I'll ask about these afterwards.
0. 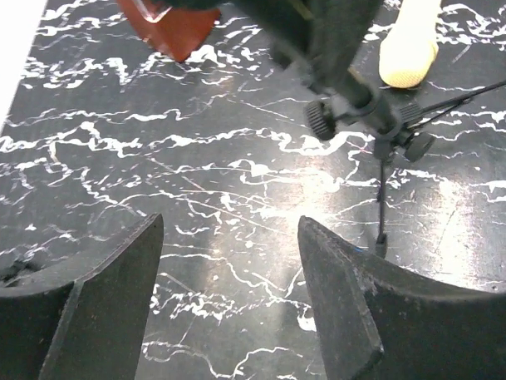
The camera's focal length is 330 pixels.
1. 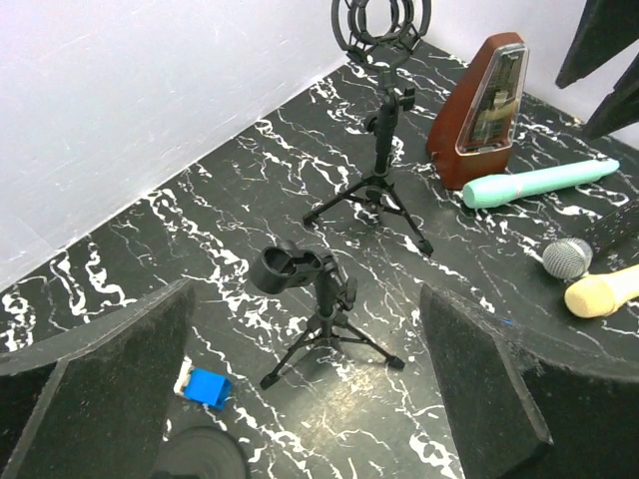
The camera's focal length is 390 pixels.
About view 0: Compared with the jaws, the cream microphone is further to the right in the image.
